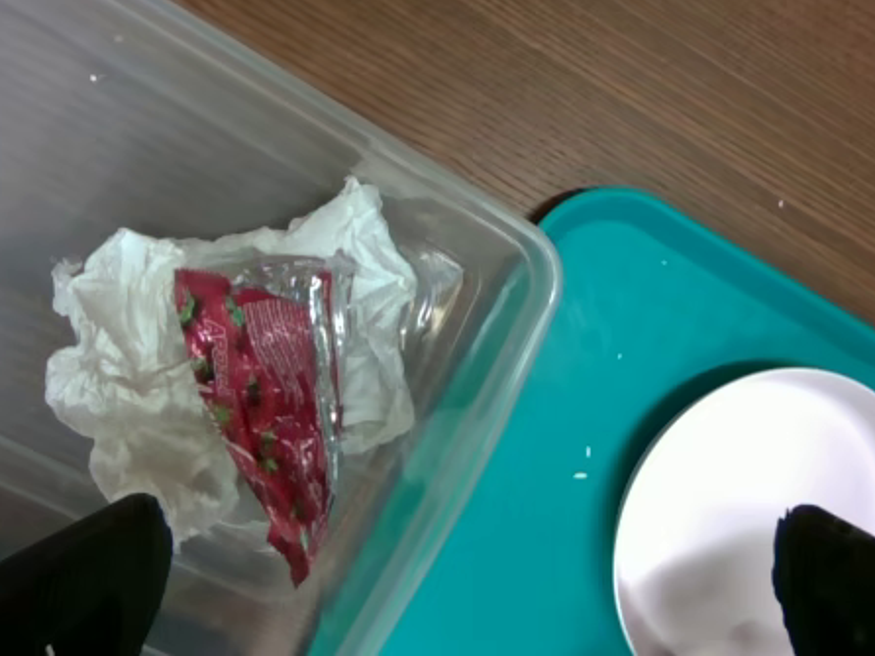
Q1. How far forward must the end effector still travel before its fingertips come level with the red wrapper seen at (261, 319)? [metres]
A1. Approximately 0.139 metres.

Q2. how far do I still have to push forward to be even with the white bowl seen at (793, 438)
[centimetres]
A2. 20.2 centimetres or so.

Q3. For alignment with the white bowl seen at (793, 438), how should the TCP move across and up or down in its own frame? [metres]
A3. Aligning the claw with the white bowl seen at (793, 438) in the gripper's own frame takes 0.170 metres right and 0.141 metres down.

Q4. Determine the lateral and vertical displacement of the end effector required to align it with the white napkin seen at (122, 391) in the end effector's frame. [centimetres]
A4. Move the gripper 13.7 centimetres left and 6.7 centimetres down.

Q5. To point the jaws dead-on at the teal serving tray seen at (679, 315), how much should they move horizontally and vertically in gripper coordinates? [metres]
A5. You'd move 0.106 metres right and 0.077 metres down.

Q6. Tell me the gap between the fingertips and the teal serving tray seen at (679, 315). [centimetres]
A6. The gap is 25.8 centimetres.

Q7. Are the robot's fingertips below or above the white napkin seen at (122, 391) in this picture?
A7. In the picture, the robot's fingertips are below the white napkin seen at (122, 391).

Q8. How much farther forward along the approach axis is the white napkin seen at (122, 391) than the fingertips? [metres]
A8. 0.135 metres forward.

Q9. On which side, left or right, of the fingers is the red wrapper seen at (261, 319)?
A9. The answer is left.

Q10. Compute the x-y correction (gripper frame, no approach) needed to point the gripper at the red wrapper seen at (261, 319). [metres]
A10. In the tool frame, pointing the fingers straight at the red wrapper seen at (261, 319) calls for a shift of 0.079 metres left and 0.037 metres down.

